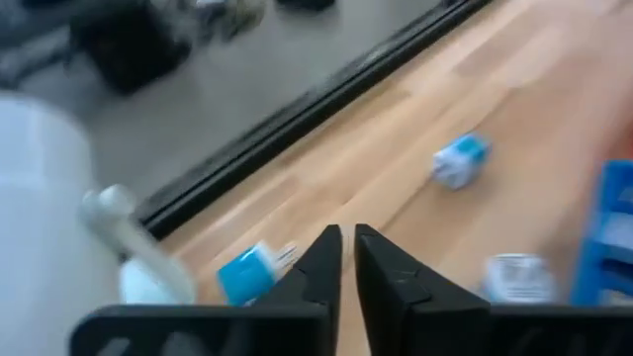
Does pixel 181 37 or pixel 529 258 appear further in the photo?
pixel 181 37

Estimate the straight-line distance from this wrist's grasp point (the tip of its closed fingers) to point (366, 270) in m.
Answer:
0.024

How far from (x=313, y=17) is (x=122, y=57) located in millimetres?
1472

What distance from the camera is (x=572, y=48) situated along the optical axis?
36.6 cm

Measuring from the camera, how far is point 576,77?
13.06 inches

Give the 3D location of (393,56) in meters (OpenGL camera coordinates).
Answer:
(0.090, 0.152, -0.391)

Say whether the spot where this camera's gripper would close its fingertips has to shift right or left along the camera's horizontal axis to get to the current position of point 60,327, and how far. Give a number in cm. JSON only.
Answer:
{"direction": "left", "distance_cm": 10.8}

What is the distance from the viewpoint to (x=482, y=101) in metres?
0.333

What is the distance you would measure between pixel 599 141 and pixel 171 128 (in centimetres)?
204.9

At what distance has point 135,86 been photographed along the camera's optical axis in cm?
234.8

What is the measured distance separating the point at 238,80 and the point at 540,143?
6.997 feet

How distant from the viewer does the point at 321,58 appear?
7.039ft

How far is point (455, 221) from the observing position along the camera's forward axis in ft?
0.815

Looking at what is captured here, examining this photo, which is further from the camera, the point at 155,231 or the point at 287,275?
the point at 155,231

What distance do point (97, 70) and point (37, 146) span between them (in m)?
2.493

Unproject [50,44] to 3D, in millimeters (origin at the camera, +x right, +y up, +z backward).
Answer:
(-1909, 968, -2255)

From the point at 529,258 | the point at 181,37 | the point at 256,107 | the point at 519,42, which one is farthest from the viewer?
the point at 181,37

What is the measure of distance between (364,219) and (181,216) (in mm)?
165

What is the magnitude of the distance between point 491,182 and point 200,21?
345.1 cm

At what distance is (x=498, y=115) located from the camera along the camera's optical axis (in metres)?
0.316

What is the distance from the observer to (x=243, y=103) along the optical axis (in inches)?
77.55

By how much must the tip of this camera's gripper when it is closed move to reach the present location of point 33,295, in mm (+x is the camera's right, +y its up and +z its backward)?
(-117, -23, -9)

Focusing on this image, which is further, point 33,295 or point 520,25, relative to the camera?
point 520,25

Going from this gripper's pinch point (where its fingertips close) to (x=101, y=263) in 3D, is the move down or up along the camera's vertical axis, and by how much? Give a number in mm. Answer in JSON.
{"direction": "down", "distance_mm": 21}

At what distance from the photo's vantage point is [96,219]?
158 mm

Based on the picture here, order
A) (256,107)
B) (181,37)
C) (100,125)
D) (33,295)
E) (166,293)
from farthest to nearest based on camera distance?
(181,37), (100,125), (256,107), (166,293), (33,295)

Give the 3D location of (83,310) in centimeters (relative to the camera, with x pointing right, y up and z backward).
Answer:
(-9.7, -5.3, -13.1)
